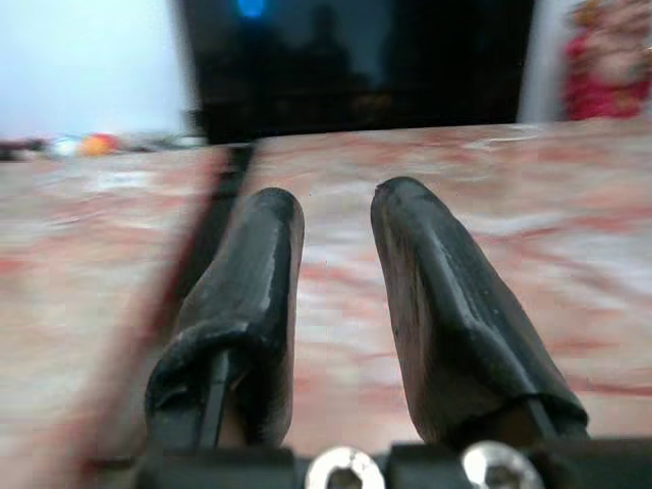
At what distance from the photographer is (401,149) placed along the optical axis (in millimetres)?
873

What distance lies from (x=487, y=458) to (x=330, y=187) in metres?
0.630

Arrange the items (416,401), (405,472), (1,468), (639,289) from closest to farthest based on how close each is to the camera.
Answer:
1. (405,472)
2. (416,401)
3. (1,468)
4. (639,289)

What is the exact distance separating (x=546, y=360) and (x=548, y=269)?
34.5 cm

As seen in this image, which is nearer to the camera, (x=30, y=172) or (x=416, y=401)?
(x=416, y=401)

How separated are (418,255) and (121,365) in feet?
1.025

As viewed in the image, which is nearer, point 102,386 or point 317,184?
point 102,386

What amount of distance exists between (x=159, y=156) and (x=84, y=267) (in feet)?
1.556

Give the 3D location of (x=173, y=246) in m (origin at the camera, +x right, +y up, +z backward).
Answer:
(-0.188, -0.007, -0.506)

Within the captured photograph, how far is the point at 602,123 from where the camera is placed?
93.1cm

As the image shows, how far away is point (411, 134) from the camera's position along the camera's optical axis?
0.943m

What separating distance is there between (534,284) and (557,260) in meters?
0.055

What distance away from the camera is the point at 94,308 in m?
0.399

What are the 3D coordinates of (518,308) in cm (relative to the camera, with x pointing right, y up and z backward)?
(3.4, -1.2, -7.2)

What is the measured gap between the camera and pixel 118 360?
1.047ft

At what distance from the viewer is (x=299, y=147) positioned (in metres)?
0.879

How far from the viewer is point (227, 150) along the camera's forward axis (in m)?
0.879

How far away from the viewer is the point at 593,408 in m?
0.234

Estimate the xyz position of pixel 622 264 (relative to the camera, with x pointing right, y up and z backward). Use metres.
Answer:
(0.272, -0.022, -0.370)

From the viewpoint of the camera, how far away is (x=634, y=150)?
823 millimetres

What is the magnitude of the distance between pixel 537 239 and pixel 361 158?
0.454 meters

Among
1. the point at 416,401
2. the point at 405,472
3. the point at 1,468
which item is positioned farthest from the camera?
the point at 1,468

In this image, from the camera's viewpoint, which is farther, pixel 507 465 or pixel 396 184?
pixel 396 184
